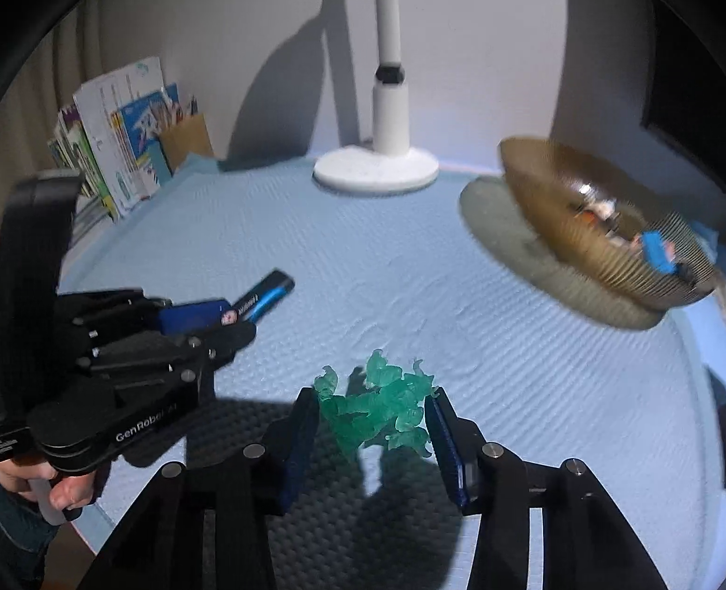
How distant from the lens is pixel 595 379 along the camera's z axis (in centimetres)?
13.5

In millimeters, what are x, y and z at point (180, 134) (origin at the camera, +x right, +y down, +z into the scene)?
(-331, -300, 390)

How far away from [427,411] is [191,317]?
14.7 centimetres

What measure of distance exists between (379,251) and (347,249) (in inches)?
1.04

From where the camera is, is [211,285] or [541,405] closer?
[541,405]

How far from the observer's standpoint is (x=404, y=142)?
0.344 m

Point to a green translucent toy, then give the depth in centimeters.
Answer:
(375,402), 10.9 centimeters

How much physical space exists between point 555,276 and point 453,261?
0.091 m

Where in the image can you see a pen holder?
(186, 141)

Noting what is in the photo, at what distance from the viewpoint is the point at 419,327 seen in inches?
6.86

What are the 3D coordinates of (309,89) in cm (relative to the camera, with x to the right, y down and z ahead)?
(-8.7, -33.5, 37.6)

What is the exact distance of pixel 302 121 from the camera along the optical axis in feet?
1.380

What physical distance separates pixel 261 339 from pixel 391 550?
0.140 meters

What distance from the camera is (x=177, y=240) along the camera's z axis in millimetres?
276

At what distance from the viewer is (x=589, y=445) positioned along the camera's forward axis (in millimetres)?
107

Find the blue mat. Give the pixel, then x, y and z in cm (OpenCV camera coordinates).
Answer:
[318, 251], at (-3.6, -3.6, 23.4)

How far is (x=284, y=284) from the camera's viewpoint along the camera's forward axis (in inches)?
7.72

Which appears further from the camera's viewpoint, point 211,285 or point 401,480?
point 211,285

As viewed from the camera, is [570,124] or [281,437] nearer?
[281,437]

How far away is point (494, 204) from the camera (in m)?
0.280

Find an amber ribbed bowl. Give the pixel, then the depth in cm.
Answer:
(576, 242), 15.8 cm
